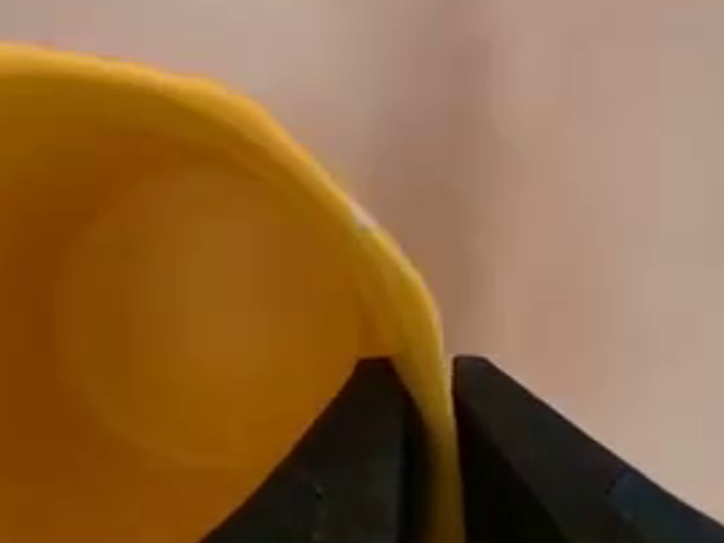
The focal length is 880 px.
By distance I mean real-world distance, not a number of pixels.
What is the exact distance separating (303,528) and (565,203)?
139 millimetres

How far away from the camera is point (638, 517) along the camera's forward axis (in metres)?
0.07

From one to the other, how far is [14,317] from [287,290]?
4.5 cm

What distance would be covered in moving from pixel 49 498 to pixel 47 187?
49mm

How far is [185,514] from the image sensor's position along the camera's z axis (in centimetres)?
14.6

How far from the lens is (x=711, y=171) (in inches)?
7.48

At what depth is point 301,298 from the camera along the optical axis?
0.15 metres

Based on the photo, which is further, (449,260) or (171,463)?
(449,260)

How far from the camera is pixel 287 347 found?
0.506ft

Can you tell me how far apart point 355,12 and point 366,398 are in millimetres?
117

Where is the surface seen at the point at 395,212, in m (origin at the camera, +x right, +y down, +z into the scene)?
(0.007, -0.013, 0.190)

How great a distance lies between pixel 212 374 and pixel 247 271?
0.02 meters

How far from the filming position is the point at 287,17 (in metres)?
0.19

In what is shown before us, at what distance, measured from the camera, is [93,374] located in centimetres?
15.5

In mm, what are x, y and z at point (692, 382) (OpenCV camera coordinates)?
(73, 24, 194)

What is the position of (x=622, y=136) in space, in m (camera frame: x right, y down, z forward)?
(0.057, -0.029, 0.189)

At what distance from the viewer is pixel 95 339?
6.08 inches

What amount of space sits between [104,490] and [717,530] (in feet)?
0.35

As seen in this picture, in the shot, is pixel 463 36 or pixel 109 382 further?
pixel 463 36

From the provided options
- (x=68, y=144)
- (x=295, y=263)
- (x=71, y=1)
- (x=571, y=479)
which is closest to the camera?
(x=571, y=479)

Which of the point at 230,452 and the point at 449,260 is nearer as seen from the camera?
the point at 230,452

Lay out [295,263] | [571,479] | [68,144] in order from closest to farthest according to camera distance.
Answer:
[571,479]
[68,144]
[295,263]

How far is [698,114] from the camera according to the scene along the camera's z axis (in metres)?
0.19
